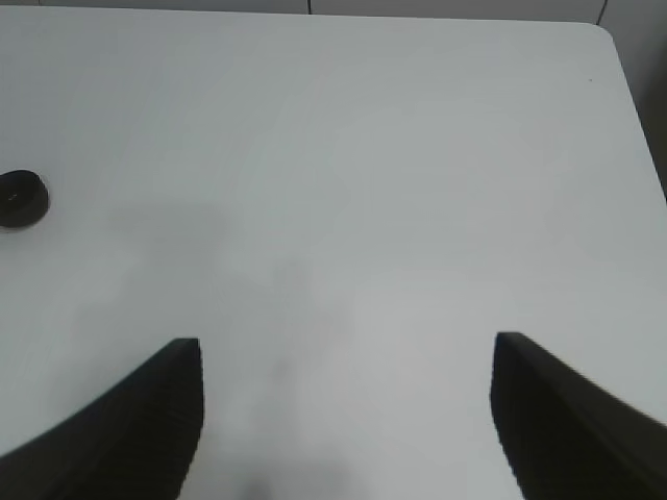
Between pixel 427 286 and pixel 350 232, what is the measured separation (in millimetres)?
76

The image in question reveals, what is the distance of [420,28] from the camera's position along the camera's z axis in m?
0.587

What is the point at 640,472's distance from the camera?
66 millimetres

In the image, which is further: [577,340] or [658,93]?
[658,93]

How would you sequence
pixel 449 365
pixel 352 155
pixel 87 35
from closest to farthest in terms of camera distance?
pixel 449 365 → pixel 352 155 → pixel 87 35

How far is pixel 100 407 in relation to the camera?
86mm

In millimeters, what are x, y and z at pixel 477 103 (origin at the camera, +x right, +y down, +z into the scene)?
(143, -128, 520)

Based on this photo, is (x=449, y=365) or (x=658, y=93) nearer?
(x=449, y=365)

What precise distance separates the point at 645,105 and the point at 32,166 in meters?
0.725

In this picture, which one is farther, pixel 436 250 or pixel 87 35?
pixel 87 35

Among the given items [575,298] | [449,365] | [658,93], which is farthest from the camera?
[658,93]

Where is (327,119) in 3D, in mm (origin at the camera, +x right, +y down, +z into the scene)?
(-6, -109, 501)

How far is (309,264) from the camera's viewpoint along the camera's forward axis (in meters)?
0.408

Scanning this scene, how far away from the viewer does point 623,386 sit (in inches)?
14.17

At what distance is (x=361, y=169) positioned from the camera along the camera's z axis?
466 millimetres

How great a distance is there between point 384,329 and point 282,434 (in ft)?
0.330

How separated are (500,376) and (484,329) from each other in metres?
0.280

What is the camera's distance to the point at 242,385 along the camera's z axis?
35.2 cm

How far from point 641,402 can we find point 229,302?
0.293 m

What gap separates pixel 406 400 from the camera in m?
0.350

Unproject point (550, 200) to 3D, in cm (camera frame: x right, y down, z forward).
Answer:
(18.7, -2.7, 45.2)

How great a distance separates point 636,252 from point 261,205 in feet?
1.009

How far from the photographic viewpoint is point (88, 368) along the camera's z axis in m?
0.356
